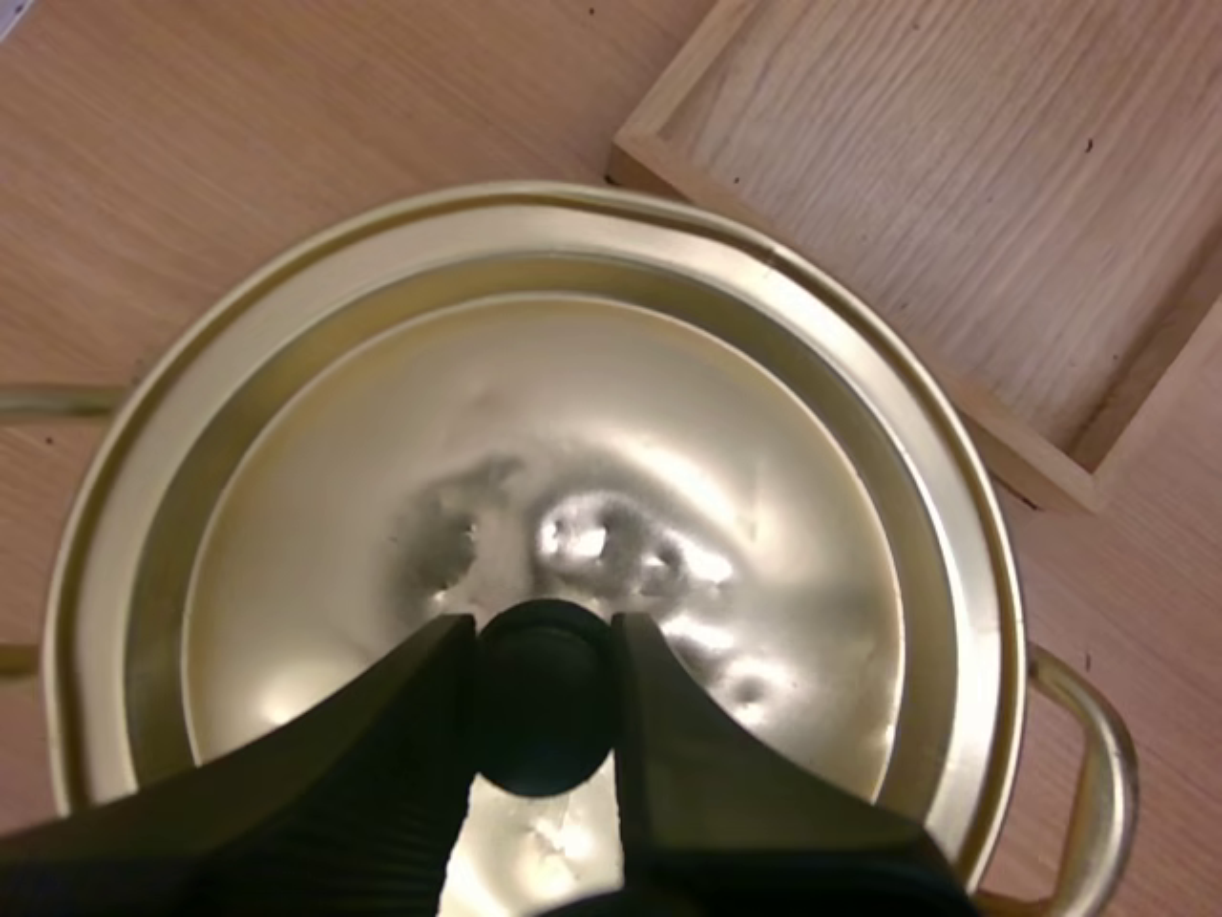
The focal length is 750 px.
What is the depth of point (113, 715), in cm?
12.5
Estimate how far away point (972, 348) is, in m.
0.21
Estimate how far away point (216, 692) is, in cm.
13.6
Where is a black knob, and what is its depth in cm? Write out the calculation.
Position in the image: (545, 698)
Edges: (534, 796), (558, 601)
Apparent span = sqrt((558 - 534)^2 + (796 - 601)^2) = 196 px
True span ≈ 3.0 cm
Depth = focal length * true span / apparent span = 750 * 3.0 / 196 = 11.5 cm
